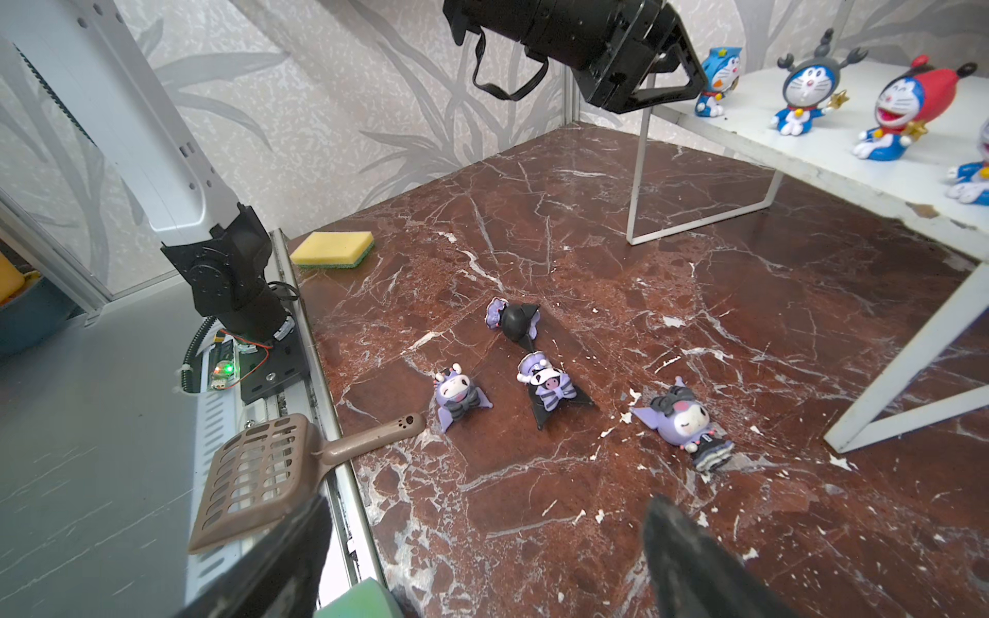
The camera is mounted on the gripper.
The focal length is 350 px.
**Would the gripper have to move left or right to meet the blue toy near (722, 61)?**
Right, as far as I can tell.

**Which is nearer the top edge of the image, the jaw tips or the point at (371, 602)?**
The jaw tips are nearer the top of the image than the point at (371, 602).

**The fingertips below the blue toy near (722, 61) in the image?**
Yes.

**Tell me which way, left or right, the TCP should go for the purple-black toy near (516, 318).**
That's right.

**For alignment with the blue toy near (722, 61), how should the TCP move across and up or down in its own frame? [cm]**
The sideways and vertical offset from the gripper's axis to the blue toy near (722, 61) is 19.8 cm to the right and 13.0 cm up.

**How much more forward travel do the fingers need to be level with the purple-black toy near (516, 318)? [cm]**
The purple-black toy near (516, 318): 25.6 cm.

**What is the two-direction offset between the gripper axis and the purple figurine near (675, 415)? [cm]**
In the gripper's own frame, pointing the fingers straight at the purple figurine near (675, 415) calls for a shift of 14.8 cm to the right and 9.6 cm down.

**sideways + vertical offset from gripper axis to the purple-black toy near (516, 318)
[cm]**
Go 4.0 cm to the right and 8.1 cm down.

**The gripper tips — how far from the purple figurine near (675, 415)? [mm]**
The purple figurine near (675, 415) is 224 mm away.

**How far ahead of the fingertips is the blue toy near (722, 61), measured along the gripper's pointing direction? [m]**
Close to 0.271 m.

